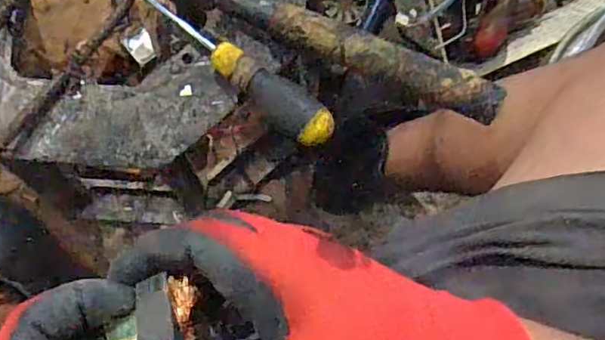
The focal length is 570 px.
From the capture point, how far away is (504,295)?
1.347 feet

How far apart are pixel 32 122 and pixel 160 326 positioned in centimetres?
31.6

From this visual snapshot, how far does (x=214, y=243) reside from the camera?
0.238m

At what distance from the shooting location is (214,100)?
499mm

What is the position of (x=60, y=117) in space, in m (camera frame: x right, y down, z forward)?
(-0.215, -0.046, 0.483)

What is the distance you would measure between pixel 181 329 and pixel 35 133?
1.025 feet

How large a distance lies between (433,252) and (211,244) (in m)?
0.261

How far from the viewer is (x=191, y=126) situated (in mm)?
494

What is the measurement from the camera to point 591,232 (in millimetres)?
397

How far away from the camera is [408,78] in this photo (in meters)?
0.478

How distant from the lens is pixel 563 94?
1.550 feet

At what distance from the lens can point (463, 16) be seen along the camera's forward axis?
0.755 m

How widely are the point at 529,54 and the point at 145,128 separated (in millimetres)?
520

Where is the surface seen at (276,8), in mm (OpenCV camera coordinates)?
(-25, -136, 484)

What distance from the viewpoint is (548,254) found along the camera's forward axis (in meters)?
0.410

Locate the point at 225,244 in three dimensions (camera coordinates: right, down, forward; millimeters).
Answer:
(-33, 31, 237)
